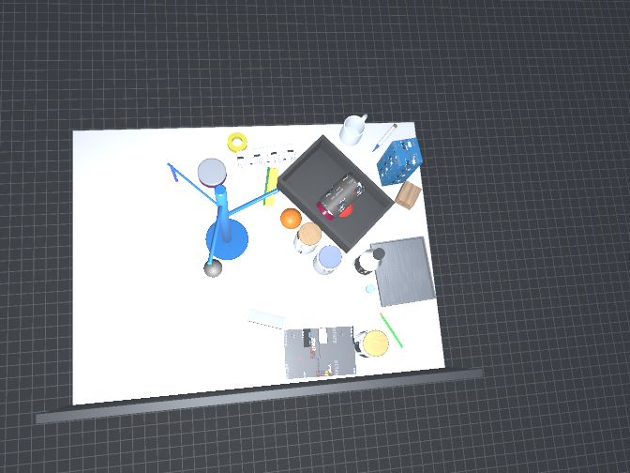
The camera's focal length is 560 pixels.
Between the block at (408, 195) and the point at (272, 173), the greater distance from the camera belongs to the block at (408, 195).
Between the point at (180, 192) and the point at (520, 346), the one that comes first in depth is the point at (180, 192).
The camera depth at the point at (270, 119) is 2.6 m.
Comparing the point at (599, 271) and the jar at (340, 196), the smaller distance from the camera belongs to the jar at (340, 196).
